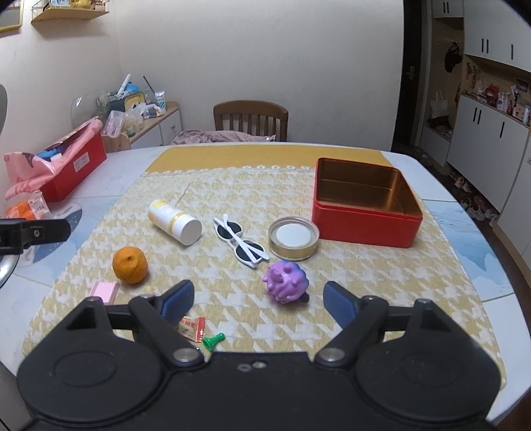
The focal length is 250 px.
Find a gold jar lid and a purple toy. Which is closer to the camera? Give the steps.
Gold jar lid: pixel (294, 237), depth ≈ 37.0 cm
Purple toy: pixel (286, 281), depth ≈ 27.4 cm
Comparison: 27.4 < 37.0
Answer: purple toy
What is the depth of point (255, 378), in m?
0.049
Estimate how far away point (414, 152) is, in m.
2.520
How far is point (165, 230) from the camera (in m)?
0.390
